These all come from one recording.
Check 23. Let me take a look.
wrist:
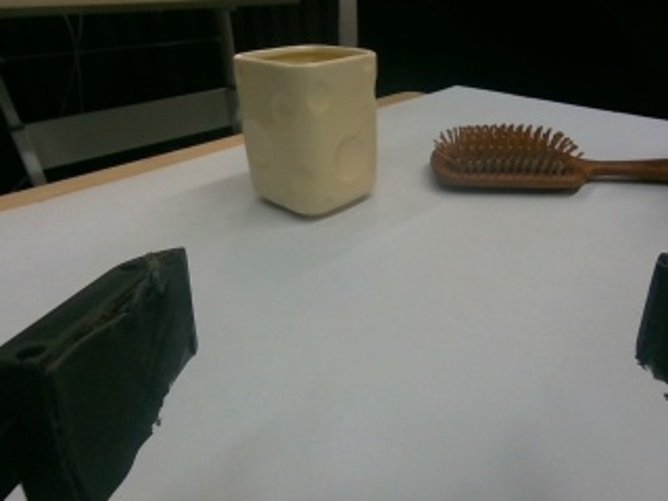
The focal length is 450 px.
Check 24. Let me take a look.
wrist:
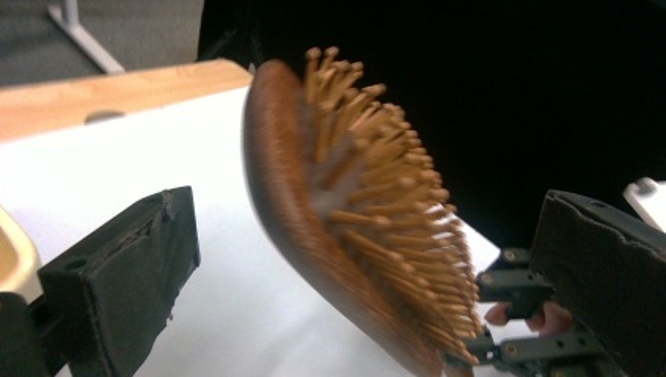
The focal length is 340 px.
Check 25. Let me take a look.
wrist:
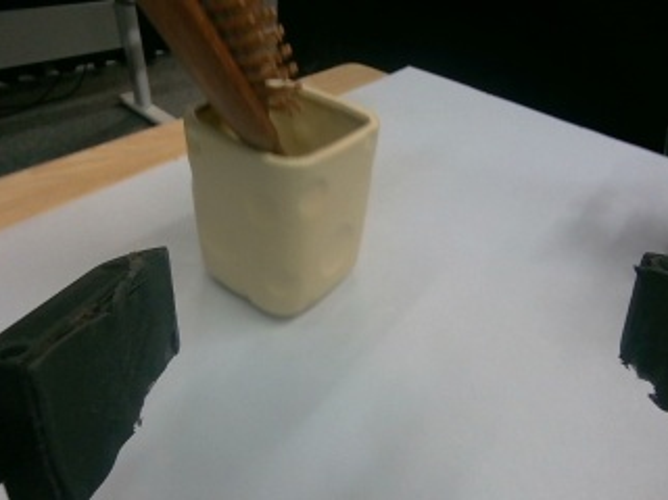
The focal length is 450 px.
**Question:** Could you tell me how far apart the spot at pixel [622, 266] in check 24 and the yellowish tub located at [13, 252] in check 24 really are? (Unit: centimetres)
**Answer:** roughly 19.1cm

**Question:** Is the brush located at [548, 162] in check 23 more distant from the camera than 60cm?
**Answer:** No.

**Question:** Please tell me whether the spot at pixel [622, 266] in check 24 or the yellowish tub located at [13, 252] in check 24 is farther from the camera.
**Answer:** the yellowish tub located at [13, 252] in check 24

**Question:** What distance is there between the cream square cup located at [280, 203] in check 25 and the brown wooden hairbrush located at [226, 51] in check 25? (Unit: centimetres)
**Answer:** Roughly 7.0cm in a straight line.

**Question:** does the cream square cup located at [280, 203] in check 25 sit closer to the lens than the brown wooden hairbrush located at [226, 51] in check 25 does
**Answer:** No.

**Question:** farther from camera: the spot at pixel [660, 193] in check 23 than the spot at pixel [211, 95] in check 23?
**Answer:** No.

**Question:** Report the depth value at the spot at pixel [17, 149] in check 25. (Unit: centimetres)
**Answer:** Around 153.3cm.

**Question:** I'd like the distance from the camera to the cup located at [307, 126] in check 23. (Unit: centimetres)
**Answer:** Roughly 30.2cm from the viewpoint.

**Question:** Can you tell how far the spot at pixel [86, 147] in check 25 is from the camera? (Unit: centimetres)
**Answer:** 157.4cm, roughly.

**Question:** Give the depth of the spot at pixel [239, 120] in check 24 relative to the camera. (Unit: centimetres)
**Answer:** Around 42.7cm.

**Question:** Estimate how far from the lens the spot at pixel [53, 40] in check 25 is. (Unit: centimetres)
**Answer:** I'd say 146.2cm.

